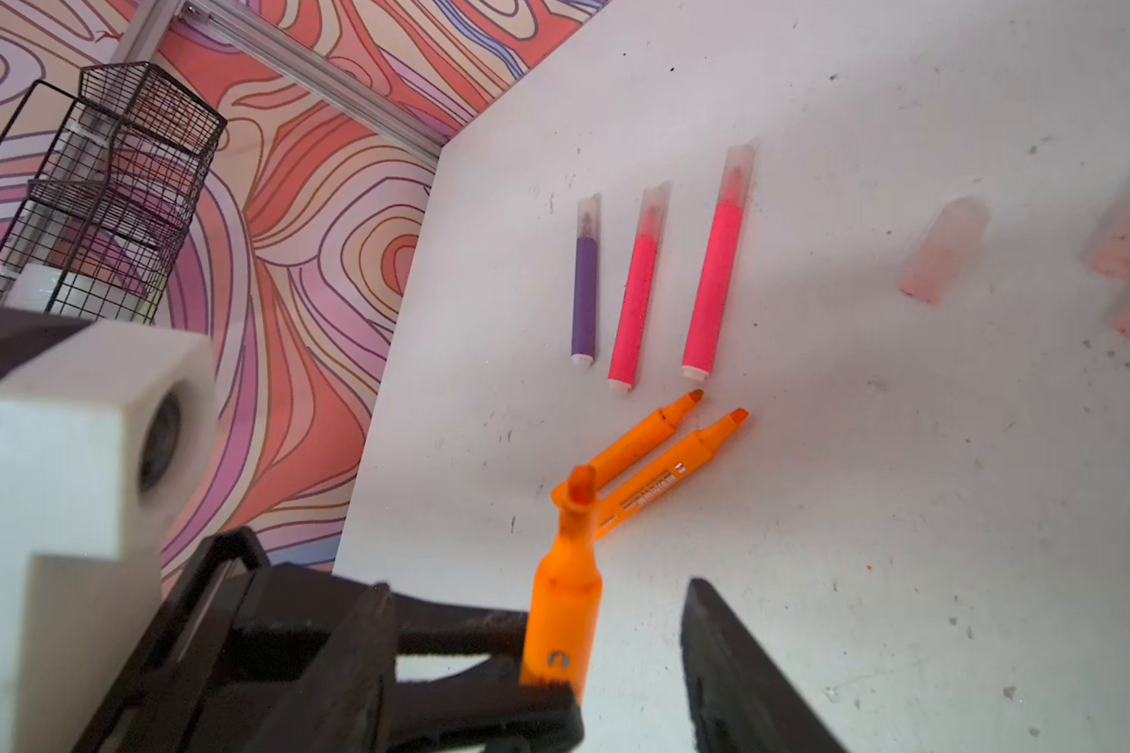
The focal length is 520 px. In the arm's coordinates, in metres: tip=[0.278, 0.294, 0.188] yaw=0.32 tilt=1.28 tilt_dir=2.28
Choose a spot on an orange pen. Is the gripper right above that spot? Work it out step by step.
Orange pen: pixel (566, 583)
Going straight down, the gripper lands at: (905, 656)
Offset right in the image ≈ -0.006 m
Offset up in the image ≈ 0.006 m
Image right, in the arm's axes = (cos(yaw), sin(yaw)) = (cos(0.32), sin(0.32)) = (0.949, 0.315)
Image up, in the arm's axes = (-sin(yaw), cos(yaw)) = (-0.315, 0.949)
Move = offset right × image right + offset up × image up = -0.006 × (0.949, 0.315) + 0.006 × (-0.315, 0.949) = (-0.008, 0.004) m
Target = tip + move = (0.278, 0.294) + (-0.008, 0.004) = (0.270, 0.298) m
Distance to move = √((-0.008)² + 0.004²) = 0.009 m
Lined up (within 0.02 m)? 0.009 < 0.02, so yes
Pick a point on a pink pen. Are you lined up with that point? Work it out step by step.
Pink pen: pixel (700, 348)
Going straight down, the gripper lands at: (905, 656)
Offset right in the image ≈ -0.044 m
Offset up in the image ≈ 0.136 m
Image right, in the arm's axes = (cos(yaw), sin(yaw)) = (cos(0.32), sin(0.32)) = (0.949, 0.315)
Image up, in the arm's axes = (-sin(yaw), cos(yaw)) = (-0.315, 0.949)
Move = offset right × image right + offset up × image up = -0.044 × (0.949, 0.315) + 0.136 × (-0.315, 0.949) = (-0.085, 0.115) m
Target = tip + move = (0.278, 0.294) + (-0.085, 0.115) = (0.193, 0.409) m
Distance to move = √((-0.085)² + 0.115²) = 0.143 m
Lined up (within 0.02 m)? 0.143 ≥ 0.02, so no
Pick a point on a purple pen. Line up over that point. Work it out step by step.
Purple pen: pixel (586, 246)
Going straight down, the gripper lands at: (905, 656)
Offset right in the image ≈ -0.117 m
Offset up in the image ≈ 0.258 m
Image right, in the arm's axes = (cos(yaw), sin(yaw)) = (cos(0.32), sin(0.32)) = (0.949, 0.315)
Image up, in the arm's axes = (-sin(yaw), cos(yaw)) = (-0.315, 0.949)
Move = offset right × image right + offset up × image up = -0.117 × (0.949, 0.315) + 0.258 × (-0.315, 0.949) = (-0.192, 0.208) m
Target = tip + move = (0.278, 0.294) + (-0.192, 0.208) = (0.086, 0.502) m
Distance to move = √((-0.192)² + 0.208²) = 0.283 m
Lined up before the move (within 0.02 m)? 0.283 ≥ 0.02, so no
